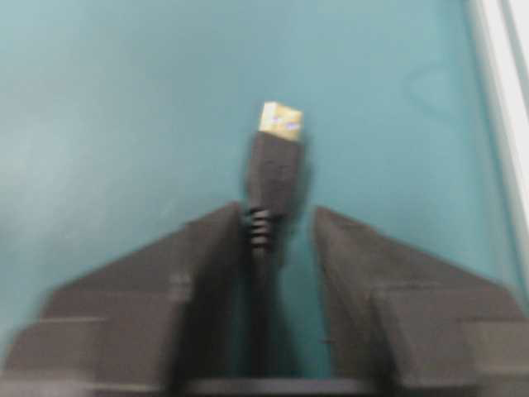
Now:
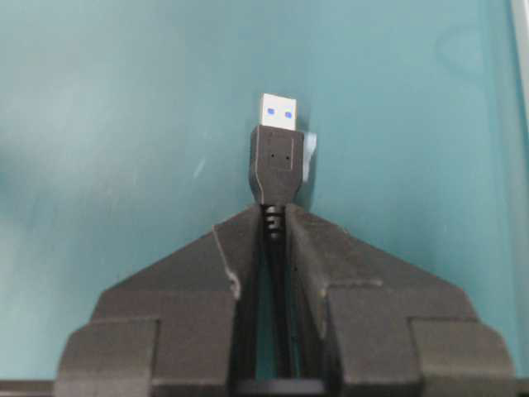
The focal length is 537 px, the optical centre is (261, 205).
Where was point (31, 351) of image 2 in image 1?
out of view
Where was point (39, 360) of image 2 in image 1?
out of view
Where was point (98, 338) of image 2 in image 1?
on the gripper
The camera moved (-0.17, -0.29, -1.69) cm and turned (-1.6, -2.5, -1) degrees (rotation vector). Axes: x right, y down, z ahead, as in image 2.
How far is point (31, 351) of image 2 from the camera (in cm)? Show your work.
Same point in image 1: out of view, so can't triangulate
Estimated depth ~ 13.9 cm
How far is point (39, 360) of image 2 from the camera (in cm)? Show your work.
Same point in image 1: out of view, so can't triangulate
Estimated depth ~ 13.9 cm
